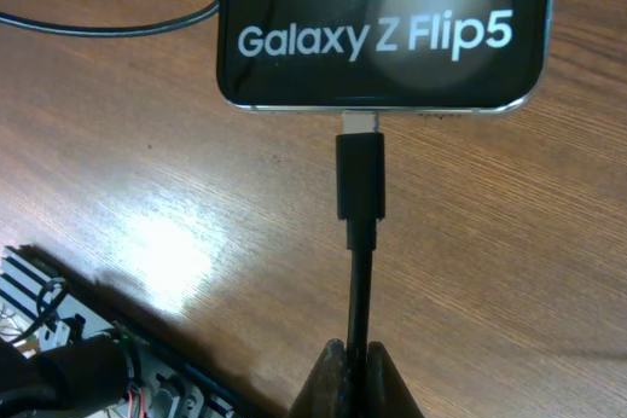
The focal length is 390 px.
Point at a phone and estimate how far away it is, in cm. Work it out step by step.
Location: (430, 56)
Opposite edges: (219, 56), (545, 56)
Apparent span = 545 - 219 = 326 px
Physical span ≈ 6.7 cm
Depth = focal length × physical span / apparent span = 390 × 6.7 / 326 = 8.0 cm
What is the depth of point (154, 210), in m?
0.374
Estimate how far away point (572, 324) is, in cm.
25.5
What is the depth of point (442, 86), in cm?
7.5
